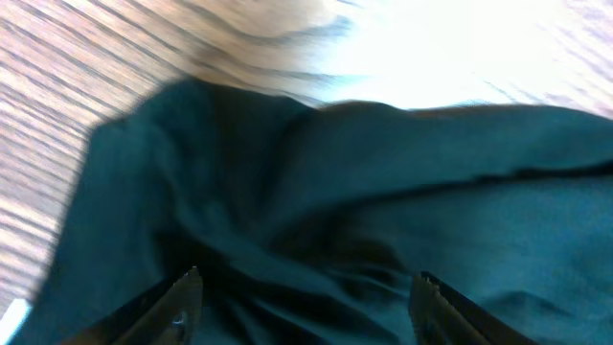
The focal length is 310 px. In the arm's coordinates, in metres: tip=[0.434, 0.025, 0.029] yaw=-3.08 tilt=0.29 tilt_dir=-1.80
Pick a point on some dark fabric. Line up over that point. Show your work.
Dark fabric: at (316, 202)
Where the gripper would land: (298, 244)
Offset right in the picture ~ 0.007 m
Offset up in the picture ~ 0.017 m
Picture right, in the arm's axes = (cos(yaw), sin(yaw)) = (cos(-3.08), sin(-3.08)) = (-0.998, -0.062)
Picture up, in the arm's axes = (-sin(yaw), cos(yaw)) = (0.062, -0.998)
Move = offset right * picture right + offset up * picture up = 0.007 * (-0.998, -0.062) + 0.017 * (0.062, -0.998) = (-0.006, -0.017) m
Goal = tip + move = (0.434, 0.025) + (-0.006, -0.017) = (0.428, 0.008) m
Distance to move = sqrt((-0.006)**2 + (-0.017)**2) = 0.018 m
Lined up already (within 0.02 m)? 0.018 < 0.02, so yes
